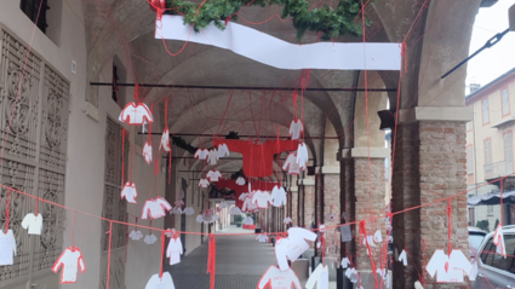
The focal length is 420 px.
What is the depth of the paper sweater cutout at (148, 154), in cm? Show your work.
Endpoints: (147, 141), (148, 164)
Physical size ≈ 36.1 cm
Size in pixels = sqrt((148 - 147)^2 + (164 - 141)^2) = 23 px
Distance from the camera = focal length * physical size / size in pixels = 420 * 36.1 / 23 = 659.2 cm
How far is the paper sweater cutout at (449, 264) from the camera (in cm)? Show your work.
Endpoints: (425, 266), (473, 266)
Physical size ≈ 37.9 cm
Size in pixels = 473 - 425 = 48 px
Distance from the camera = focal length * physical size / size in pixels = 420 * 37.9 / 48 = 331.6 cm
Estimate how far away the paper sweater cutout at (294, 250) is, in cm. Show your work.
Endpoints: (279, 267), (314, 233)
Physical size ≈ 33.7 cm
Size in pixels = sqrt((314 - 279)^2 + (267 - 233)^2) = 49 px
Distance from the camera = focal length * physical size / size in pixels = 420 * 33.7 / 49 = 288.9 cm
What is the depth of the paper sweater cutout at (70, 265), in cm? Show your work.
Endpoints: (82, 255), (60, 282)
Physical size ≈ 27.2 cm
Size in pixels = sqrt((82 - 60)^2 + (282 - 255)^2) = 35 px
Distance from the camera = focal length * physical size / size in pixels = 420 * 27.2 / 35 = 326.4 cm
